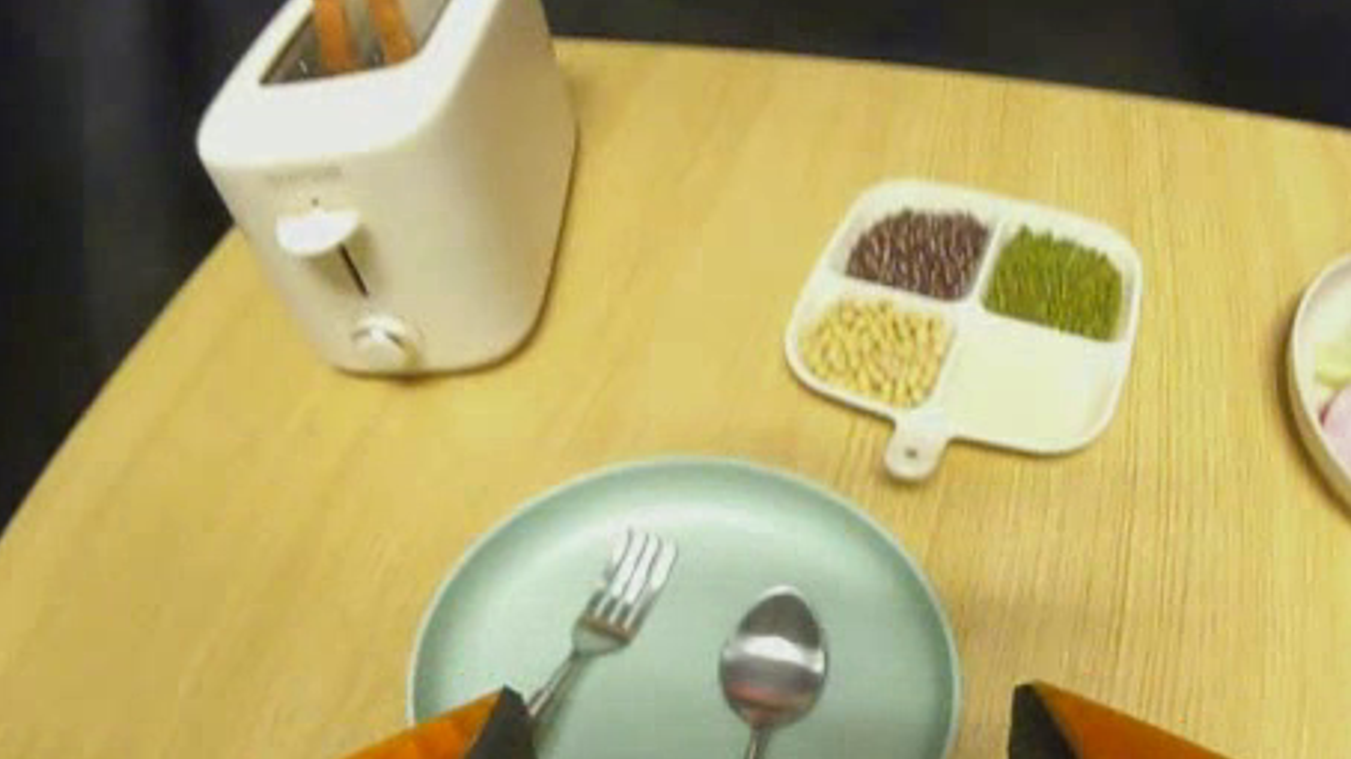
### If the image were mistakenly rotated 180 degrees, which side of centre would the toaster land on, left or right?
Right.

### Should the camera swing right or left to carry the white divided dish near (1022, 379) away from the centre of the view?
Left.

